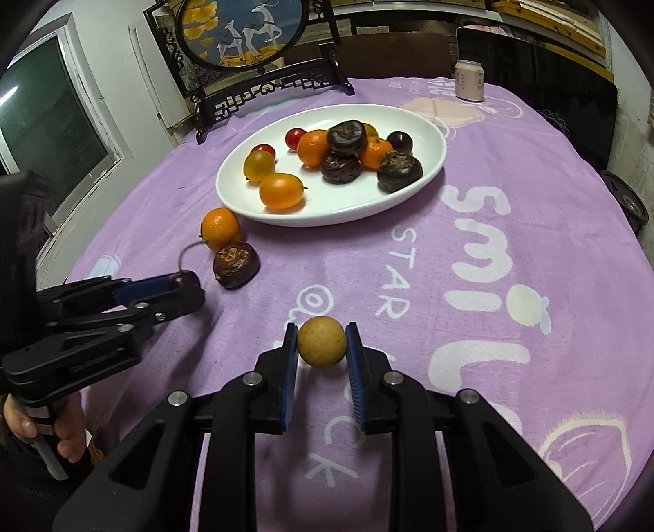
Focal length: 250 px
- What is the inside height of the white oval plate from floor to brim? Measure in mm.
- 28 mm
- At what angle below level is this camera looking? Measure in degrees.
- 51°
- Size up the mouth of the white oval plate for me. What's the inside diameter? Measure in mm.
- 248 mm
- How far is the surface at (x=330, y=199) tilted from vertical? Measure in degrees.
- 89°
